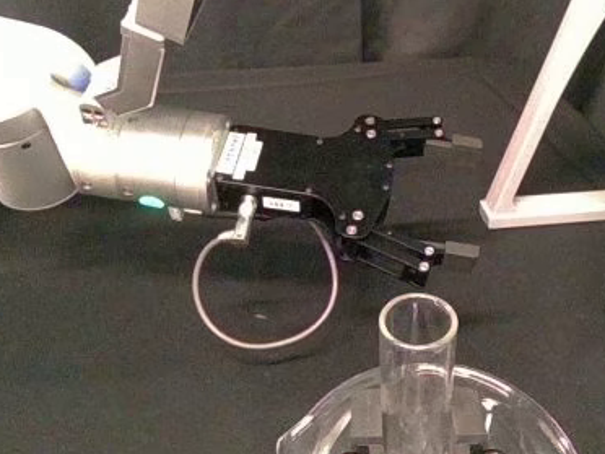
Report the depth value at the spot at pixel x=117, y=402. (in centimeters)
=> 38.0 cm
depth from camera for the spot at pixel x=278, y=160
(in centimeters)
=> 36.2 cm
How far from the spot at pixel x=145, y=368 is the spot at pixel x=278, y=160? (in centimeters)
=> 15.1 cm
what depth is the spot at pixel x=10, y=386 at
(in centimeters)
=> 39.3 cm
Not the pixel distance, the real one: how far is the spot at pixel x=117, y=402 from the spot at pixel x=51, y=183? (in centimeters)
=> 13.2 cm
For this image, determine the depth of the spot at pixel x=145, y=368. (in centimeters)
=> 39.9 cm
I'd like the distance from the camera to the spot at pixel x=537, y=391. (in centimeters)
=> 37.8 cm
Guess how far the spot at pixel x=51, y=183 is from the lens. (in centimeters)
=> 38.2 cm
